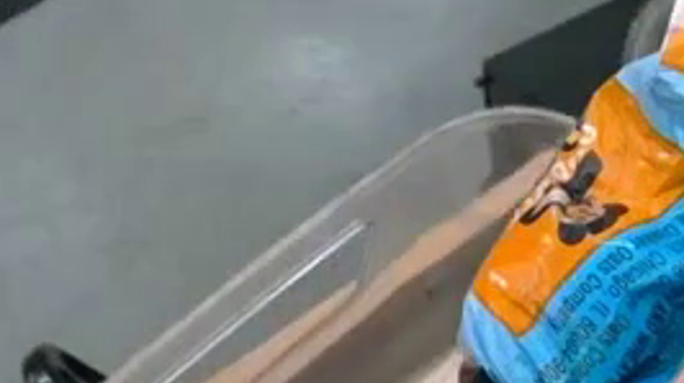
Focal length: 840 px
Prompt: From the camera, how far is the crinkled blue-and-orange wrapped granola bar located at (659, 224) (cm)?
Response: Its depth is about 8.9 cm.

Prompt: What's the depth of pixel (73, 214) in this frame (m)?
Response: I'd estimate 1.394 m.

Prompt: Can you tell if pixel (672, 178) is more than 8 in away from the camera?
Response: no

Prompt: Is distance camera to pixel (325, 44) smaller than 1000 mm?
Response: no

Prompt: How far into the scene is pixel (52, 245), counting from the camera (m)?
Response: 1.370 m, roughly.

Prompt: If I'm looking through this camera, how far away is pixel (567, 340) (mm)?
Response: I'd say 88 mm.

